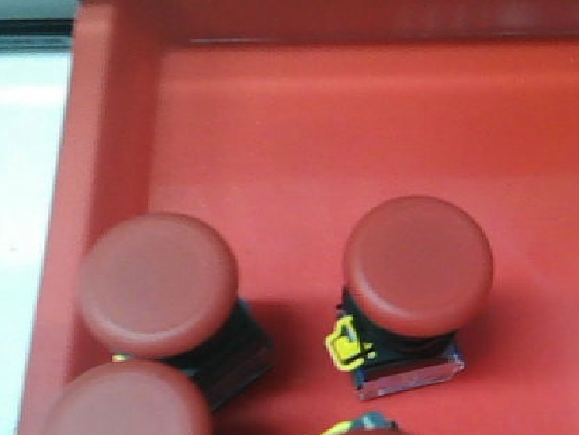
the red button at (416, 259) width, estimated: 3.7 cm
